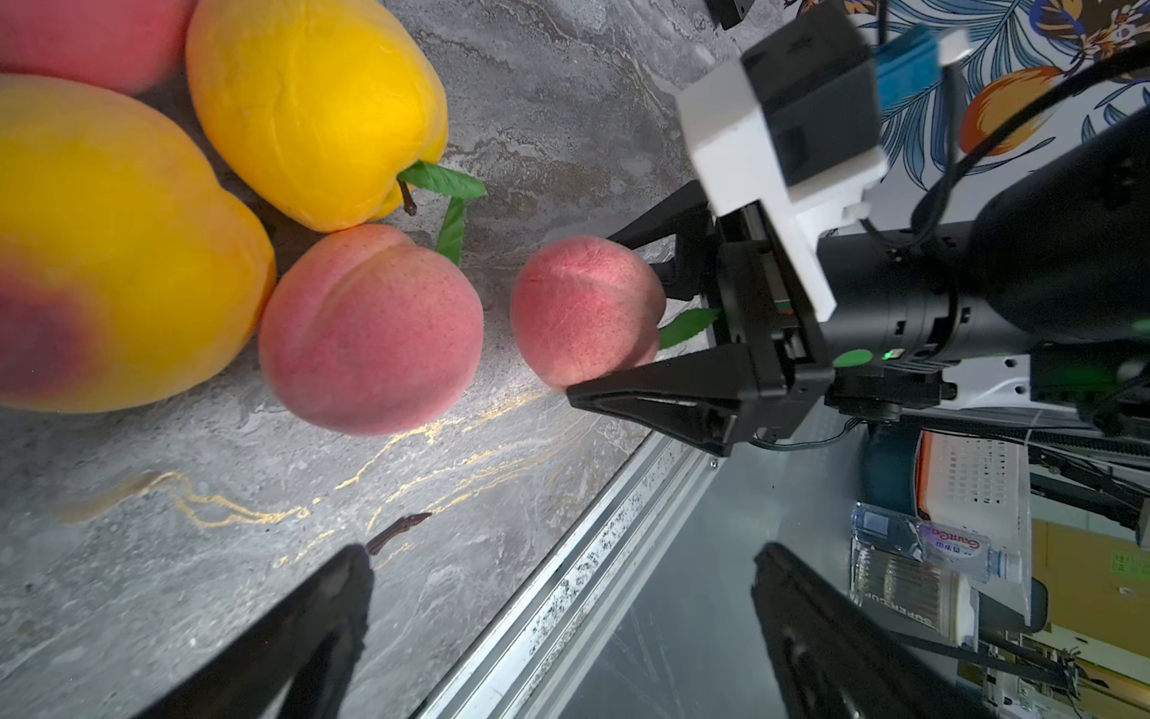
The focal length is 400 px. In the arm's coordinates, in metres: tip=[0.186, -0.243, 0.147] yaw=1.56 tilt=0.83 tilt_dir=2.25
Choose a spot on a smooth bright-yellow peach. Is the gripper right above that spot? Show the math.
Smooth bright-yellow peach: at (317, 106)
Spot straight below the gripper: (388, 452)
Error right in the image ≈ -0.042 m
Error up in the image ≈ 0.118 m
Image right, in the arm's axes = (cos(yaw), sin(yaw)) = (cos(1.56), sin(1.56)) = (0.011, 1.000)
Image up, in the arm's axes = (-sin(yaw), cos(yaw)) = (-1.000, 0.011)
Move = error right · image right + error up · image up = -0.042 · (0.011, 1.000) + 0.118 · (-1.000, 0.011) = (-0.118, -0.041) m
Goal = tip + move = (0.186, -0.243) + (-0.118, -0.041) = (0.068, -0.284) m
Distance to move = √((-0.118)² + (-0.041)²) = 0.125 m
Lined up (within 0.02 m)? 0.125 ≥ 0.02, so no
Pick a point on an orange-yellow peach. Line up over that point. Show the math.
Orange-yellow peach: at (106, 248)
Spot straight below the gripper: (388, 452)
Error right in the image ≈ -0.084 m
Error up in the image ≈ 0.071 m
Image right, in the arm's axes = (cos(yaw), sin(yaw)) = (cos(1.56), sin(1.56)) = (0.011, 1.000)
Image up, in the arm's axes = (-sin(yaw), cos(yaw)) = (-1.000, 0.011)
Move = error right · image right + error up · image up = -0.084 · (0.011, 1.000) + 0.071 · (-1.000, 0.011) = (-0.072, -0.083) m
Goal = tip + move = (0.186, -0.243) + (-0.072, -0.083) = (0.114, -0.326) m
Distance to move = √((-0.072)² + (-0.083)²) = 0.110 m
Lined up before the move (within 0.02 m)? 0.110 ≥ 0.02, so no
